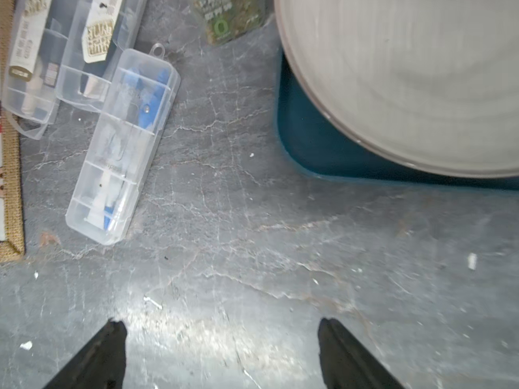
The gripper-frame move from the fingertips to the case located at [136, 103] is 60 millimetres to the left, 52 millimetres up and 122 millimetres forward.
